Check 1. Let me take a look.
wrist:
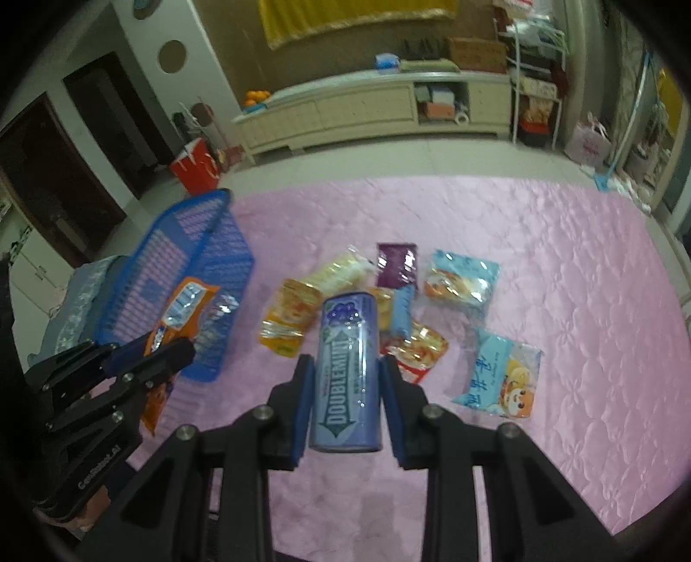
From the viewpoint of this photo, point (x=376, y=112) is 48.6 inches away.
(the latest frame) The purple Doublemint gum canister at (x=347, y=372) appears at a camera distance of 4.3 inches.
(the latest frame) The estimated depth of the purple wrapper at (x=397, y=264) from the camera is 13.0 inches.
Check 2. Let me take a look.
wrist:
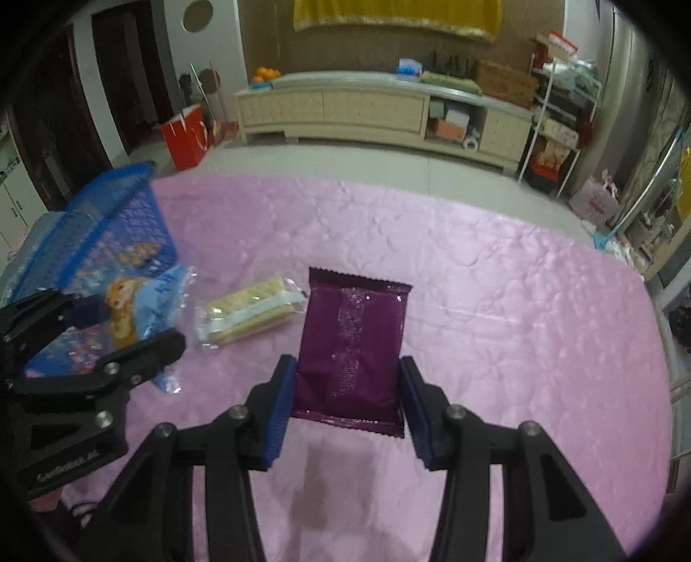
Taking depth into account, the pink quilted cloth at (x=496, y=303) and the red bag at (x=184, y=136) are 67.6 inches apart.
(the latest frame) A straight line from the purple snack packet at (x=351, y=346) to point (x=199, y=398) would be 6.7 inches long.
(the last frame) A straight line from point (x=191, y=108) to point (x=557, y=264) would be 77.9 inches long.
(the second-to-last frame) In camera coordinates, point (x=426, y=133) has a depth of 52.7 inches.
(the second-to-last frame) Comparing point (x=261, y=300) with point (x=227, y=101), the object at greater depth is point (x=227, y=101).
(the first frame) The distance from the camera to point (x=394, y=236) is 14.3 inches.
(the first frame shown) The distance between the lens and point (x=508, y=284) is 11.1 inches.
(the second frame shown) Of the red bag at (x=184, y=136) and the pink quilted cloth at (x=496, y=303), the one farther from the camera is the red bag.
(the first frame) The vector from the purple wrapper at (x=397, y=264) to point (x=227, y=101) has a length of 80.4 inches.
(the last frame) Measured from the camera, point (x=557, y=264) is 10.8 inches away.
